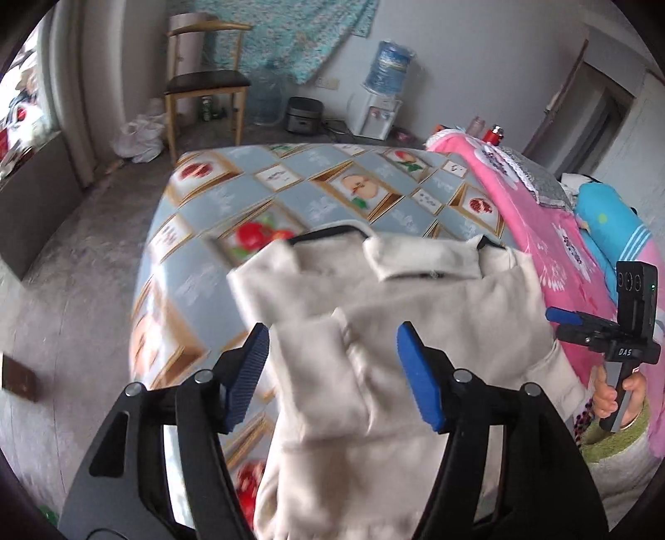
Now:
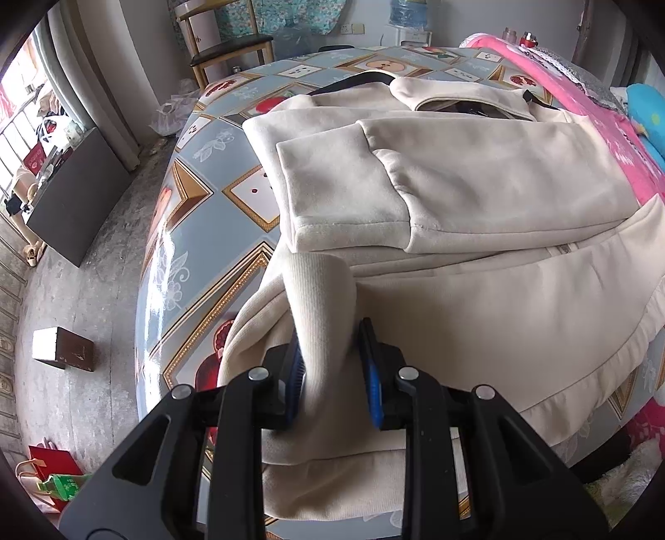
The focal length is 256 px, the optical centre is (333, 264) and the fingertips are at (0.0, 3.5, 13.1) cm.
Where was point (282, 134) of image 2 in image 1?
[271, 304]
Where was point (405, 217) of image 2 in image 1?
[366, 416]
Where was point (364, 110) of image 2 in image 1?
[341, 279]
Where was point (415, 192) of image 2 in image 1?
[374, 390]
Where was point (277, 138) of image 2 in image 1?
[266, 309]
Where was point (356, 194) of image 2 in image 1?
[335, 395]
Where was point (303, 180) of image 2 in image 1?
[296, 378]
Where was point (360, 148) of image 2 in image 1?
[338, 347]
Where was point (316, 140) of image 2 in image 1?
[305, 334]
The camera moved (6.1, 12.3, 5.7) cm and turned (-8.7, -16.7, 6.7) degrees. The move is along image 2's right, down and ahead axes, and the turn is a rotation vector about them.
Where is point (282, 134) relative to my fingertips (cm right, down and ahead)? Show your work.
Match in image 1: (271, 304)
Lens distortion: too large to triangulate
Estimated depth ≈ 20.5 cm
Right of the camera ≈ -4.6 cm
Down from the camera ≈ -11.6 cm
From the fingertips = (right, down, depth) − fingertips = (-4.6, -11.6, 20.5) − (0.0, 3.5, 13.1) = (-4.6, -15.1, 7.4) cm
Would closing now pinch that exact spot? no
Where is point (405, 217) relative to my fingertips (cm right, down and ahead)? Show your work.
Match in image 1: (366, 416)
Lens distortion: too large to triangulate
Estimated depth ≈ 13.8 cm
Right of the camera = (x − centre x) × depth ÷ focal length = (405 − 333) × 13.8 ÷ 256 = 3.9 cm
Down from the camera = (y − centre y) × depth ÷ focal length = (217 − 264) × 13.8 ÷ 256 = -2.5 cm
From the fingertips = (right, down, depth) − fingertips = (3.9, -2.5, 13.8) − (0.0, 3.5, 13.1) = (3.9, -6.0, 0.7) cm
Would closing now pinch that exact spot? no
